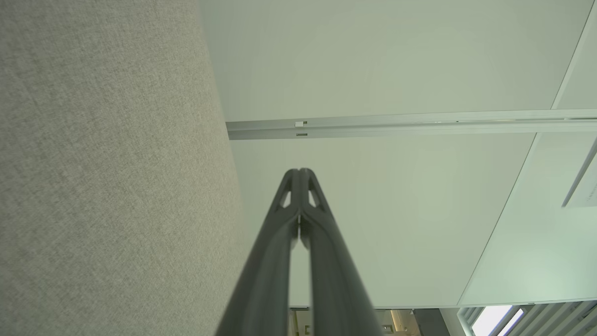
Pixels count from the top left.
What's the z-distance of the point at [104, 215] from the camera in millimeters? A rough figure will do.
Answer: 159
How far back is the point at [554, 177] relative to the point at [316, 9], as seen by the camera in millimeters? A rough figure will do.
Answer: 212
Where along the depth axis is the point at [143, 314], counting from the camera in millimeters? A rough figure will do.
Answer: 195
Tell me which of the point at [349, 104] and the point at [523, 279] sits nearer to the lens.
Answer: point at [349, 104]
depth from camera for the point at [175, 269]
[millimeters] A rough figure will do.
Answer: 241
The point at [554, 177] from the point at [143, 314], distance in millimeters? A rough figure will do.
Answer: 1140
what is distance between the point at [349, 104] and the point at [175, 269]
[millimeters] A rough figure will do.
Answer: 596
